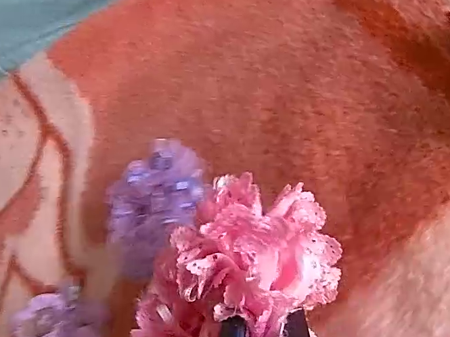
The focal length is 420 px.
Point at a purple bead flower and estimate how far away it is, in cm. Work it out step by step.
Pixel: (158, 194)
Edge pixels: (119, 246), (191, 150)
Apparent size = √((191 - 119)² + (246 - 150)²) = 120 px
Real size ≈ 6.8 cm
Distance = focal length · real size / apparent size = 420 · 6.8 / 120 = 23.8 cm
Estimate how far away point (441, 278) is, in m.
0.143
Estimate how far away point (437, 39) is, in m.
0.195
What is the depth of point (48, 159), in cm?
37.1
